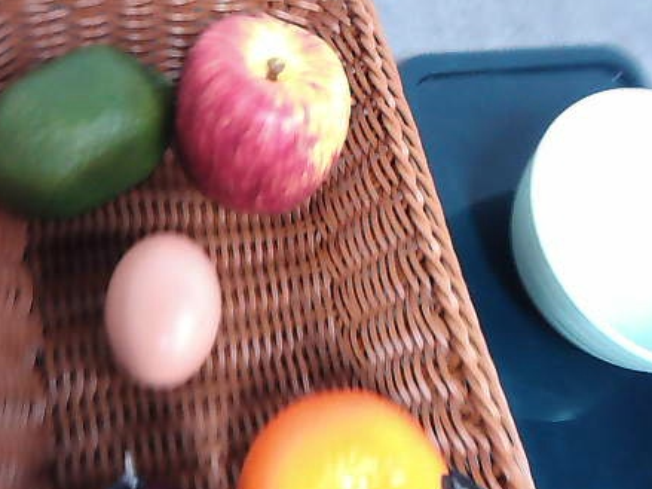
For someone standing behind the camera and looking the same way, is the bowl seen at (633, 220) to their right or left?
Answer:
right
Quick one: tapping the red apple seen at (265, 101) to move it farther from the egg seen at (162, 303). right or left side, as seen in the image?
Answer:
left
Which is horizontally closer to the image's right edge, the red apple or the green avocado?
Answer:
the red apple
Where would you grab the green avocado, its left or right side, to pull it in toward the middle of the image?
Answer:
right
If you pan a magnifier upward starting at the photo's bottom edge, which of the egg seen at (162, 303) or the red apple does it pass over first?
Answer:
the egg
